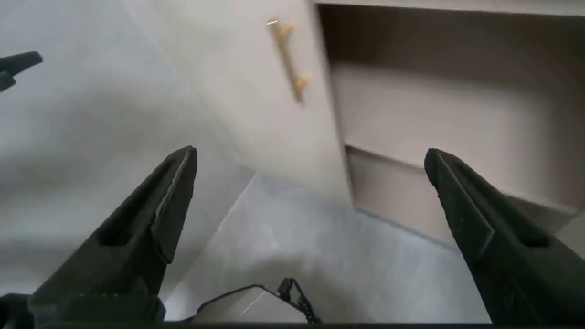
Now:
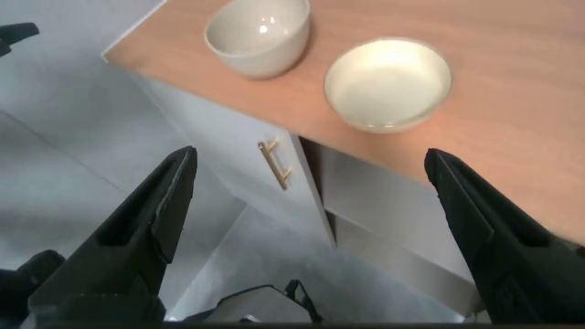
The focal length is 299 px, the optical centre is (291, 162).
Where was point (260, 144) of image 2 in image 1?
[273, 29]
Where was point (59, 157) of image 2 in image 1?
[42, 85]
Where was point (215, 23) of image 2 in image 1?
out of view
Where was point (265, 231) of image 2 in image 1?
[274, 201]
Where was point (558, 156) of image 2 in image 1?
out of view
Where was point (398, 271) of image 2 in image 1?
[426, 223]
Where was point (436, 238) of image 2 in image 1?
[477, 158]
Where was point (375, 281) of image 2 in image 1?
[398, 243]
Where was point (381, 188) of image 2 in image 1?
[407, 116]
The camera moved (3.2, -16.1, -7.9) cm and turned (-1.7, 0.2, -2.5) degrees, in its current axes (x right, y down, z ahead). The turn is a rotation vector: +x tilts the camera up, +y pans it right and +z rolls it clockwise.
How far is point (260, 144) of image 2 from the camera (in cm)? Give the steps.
Same point in image 1: (273, 29)
Lens distortion: small
Without the rotation = (273, 29) rotated by (1.7, -0.2, 2.5) degrees = (278, 18)
Shift in y = 18 - 144 = -126 px
Pixels from centre = 18 - 162 = -144 px
Depth = (focal length × move down - pixels from centre × move ahead) / shift = (299 × (-16.1) - (-144) × (-7.9)) / (-126) = (-4813.9 - 1137.6) / (-126) = -5951.5 / (-126) = 47.2 cm
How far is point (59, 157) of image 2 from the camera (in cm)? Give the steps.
Same point in image 1: (42, 85)
Lens distortion: small
Without the rotation = (42, 85) rotated by (1.7, -0.2, 2.5) degrees = (42, 64)
Shift in y = 64 - 157 = -93 px
Pixels from centre = 64 - 162 = -98 px
Depth = (focal length × move down - pixels from centre × move ahead) / shift = (299 × (-16.1) - (-98) × (-7.9)) / (-93) = (-4813.9 - 774.2) / (-93) = -5588.1 / (-93) = 60.1 cm
